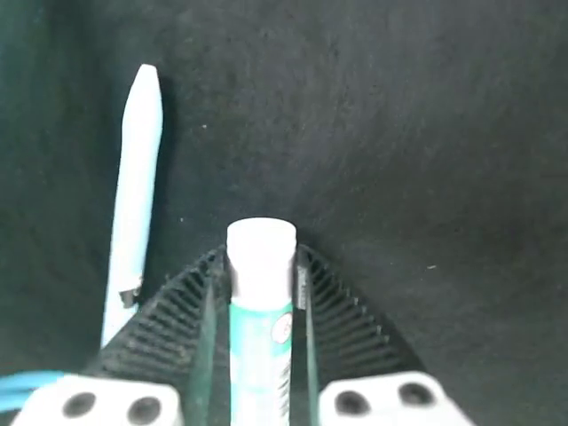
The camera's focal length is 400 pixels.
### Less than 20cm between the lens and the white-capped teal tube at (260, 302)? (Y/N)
Y

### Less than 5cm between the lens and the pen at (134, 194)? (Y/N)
N

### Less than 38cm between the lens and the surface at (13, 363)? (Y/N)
Y

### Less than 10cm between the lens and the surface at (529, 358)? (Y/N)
N

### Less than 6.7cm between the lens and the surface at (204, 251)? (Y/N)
N

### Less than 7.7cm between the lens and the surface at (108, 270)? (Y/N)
N

